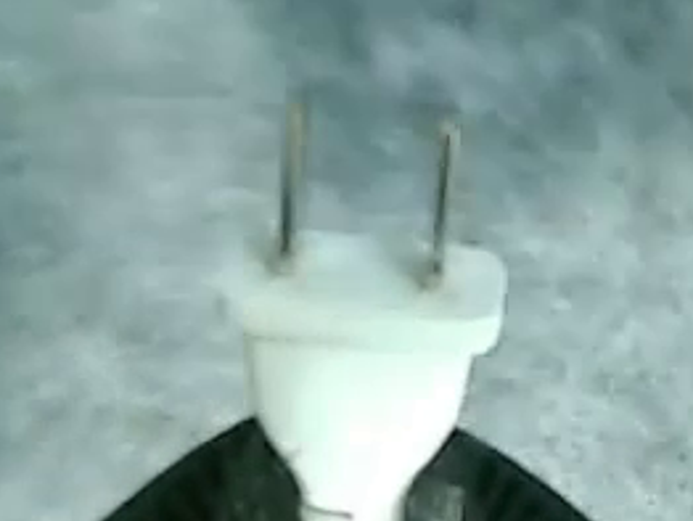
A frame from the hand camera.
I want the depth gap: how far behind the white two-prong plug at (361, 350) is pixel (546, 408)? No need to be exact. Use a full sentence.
Taking the white two-prong plug at (361, 350) as the reference, pixel (546, 408) is farther away by 3 cm.

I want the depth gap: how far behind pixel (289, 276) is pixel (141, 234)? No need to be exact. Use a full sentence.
Taking pixel (289, 276) as the reference, pixel (141, 234) is farther away by 2 cm.

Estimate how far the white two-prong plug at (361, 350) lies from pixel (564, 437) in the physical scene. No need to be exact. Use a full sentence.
As the crow flies, pixel (564, 437) to the white two-prong plug at (361, 350) is 5 cm.

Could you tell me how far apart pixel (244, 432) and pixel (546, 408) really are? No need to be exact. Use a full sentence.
The actual distance between pixel (244, 432) and pixel (546, 408) is close to 4 cm.

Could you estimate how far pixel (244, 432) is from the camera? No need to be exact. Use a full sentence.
In camera coordinates, pixel (244, 432) has a depth of 12 cm.

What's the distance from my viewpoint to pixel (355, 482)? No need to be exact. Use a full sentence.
Pixel (355, 482) has a depth from the camera of 12 cm.

